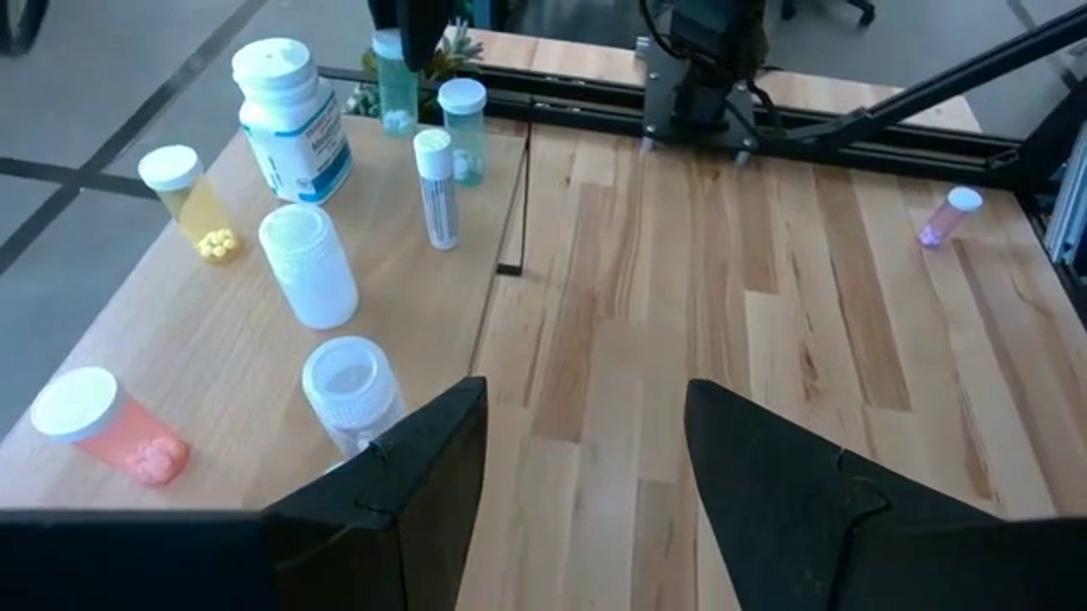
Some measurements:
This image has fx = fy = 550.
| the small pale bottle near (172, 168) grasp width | 26mm |
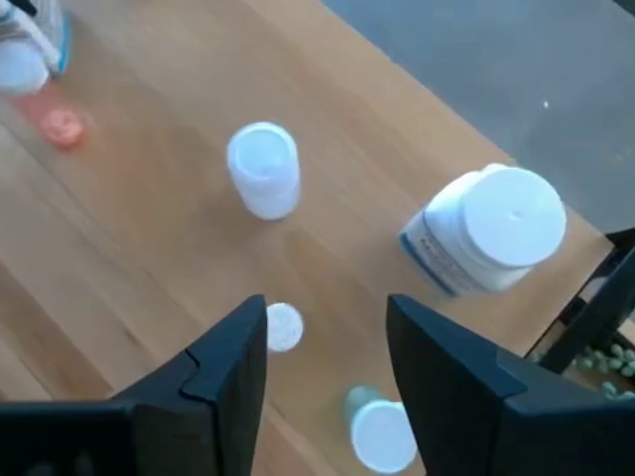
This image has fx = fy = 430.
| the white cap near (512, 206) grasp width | 38mm |
